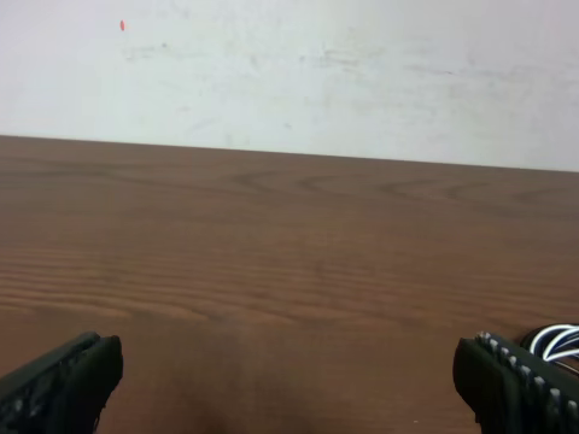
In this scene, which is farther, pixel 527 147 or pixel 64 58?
pixel 527 147

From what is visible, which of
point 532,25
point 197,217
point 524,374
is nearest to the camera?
point 524,374

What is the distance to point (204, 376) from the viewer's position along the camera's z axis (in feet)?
0.890

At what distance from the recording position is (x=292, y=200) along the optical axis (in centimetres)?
48.8

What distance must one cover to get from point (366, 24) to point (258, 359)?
0.451 meters

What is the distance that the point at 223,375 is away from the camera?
0.897 feet

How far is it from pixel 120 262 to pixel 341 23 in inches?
16.12

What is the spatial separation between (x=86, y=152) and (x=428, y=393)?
0.530 meters

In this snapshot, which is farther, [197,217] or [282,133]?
[282,133]

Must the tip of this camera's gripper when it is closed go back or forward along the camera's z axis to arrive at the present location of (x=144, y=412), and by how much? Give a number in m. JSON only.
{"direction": "forward", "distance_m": 0.151}

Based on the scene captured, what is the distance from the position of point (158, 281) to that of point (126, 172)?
0.226 metres

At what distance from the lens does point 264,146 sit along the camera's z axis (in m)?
0.608

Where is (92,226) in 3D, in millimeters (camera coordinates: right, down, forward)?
(-207, 10, 411)

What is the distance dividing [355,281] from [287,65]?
0.333 meters

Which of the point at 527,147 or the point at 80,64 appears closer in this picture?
the point at 80,64

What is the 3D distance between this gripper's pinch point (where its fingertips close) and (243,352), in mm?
210

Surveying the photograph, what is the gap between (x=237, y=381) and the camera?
27.0 cm

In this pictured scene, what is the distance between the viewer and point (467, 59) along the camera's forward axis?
55.0cm

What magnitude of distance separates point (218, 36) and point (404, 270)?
391 millimetres

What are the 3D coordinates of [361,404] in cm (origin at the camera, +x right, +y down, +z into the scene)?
(4.8, 12.6, 26.3)

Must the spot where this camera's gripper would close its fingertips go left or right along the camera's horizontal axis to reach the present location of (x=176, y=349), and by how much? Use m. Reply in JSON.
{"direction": "left", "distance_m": 0.083}

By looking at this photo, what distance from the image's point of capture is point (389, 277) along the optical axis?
0.377 meters

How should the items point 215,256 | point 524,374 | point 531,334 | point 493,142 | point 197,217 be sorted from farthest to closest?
1. point 493,142
2. point 197,217
3. point 215,256
4. point 531,334
5. point 524,374

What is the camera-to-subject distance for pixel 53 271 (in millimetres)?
348

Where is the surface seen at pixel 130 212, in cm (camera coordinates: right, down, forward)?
(-17.8, -0.5, 43.9)

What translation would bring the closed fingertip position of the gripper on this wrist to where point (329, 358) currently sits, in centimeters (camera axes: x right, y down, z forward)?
(3.1, 7.2, 19.7)

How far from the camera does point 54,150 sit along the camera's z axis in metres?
0.560
